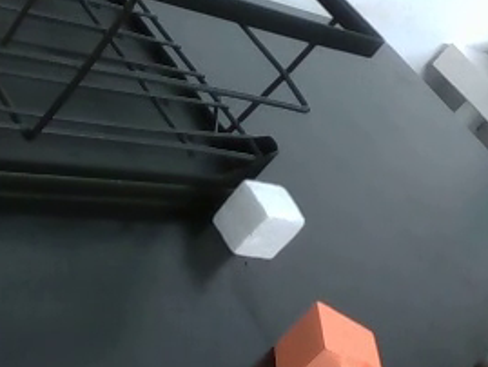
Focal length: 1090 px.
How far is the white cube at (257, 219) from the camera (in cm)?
62.7
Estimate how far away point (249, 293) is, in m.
0.591
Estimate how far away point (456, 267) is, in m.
0.792
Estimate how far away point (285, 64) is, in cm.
92.1
